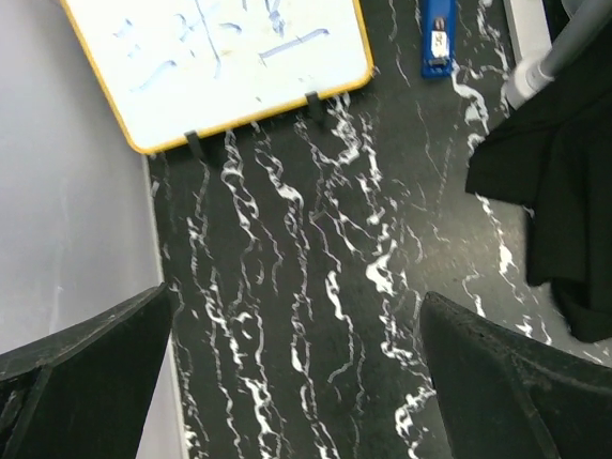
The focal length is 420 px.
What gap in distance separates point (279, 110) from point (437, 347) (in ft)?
1.295

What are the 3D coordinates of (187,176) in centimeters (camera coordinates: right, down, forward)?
(-14.7, -6.6, 52.2)

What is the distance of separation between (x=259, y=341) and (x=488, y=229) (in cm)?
27.3

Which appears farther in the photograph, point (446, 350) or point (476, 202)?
point (476, 202)

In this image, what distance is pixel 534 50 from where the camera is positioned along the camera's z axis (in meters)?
0.426

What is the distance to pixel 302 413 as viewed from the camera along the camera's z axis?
0.447 metres

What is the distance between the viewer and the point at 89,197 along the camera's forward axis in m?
0.462

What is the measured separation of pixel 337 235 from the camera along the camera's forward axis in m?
0.466

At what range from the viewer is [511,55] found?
45.1 cm

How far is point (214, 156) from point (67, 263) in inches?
8.08

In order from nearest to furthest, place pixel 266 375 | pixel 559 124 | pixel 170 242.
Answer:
pixel 559 124 < pixel 266 375 < pixel 170 242

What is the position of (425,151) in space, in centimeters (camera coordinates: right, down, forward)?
(12.9, -8.4, 45.7)

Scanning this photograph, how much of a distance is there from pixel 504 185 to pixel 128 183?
17.16 inches

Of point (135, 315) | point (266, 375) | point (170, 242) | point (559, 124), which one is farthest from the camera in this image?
point (170, 242)

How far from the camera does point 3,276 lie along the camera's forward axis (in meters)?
0.339

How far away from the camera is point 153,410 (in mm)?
465

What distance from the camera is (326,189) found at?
1.565 feet

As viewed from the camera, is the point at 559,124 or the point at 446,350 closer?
the point at 446,350

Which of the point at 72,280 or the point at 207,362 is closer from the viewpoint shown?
the point at 72,280

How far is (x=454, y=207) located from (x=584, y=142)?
0.414ft

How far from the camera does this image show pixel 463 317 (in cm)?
10.9

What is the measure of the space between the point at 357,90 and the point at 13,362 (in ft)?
1.518

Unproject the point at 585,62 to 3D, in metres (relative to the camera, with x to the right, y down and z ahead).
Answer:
(0.247, -0.147, 0.375)
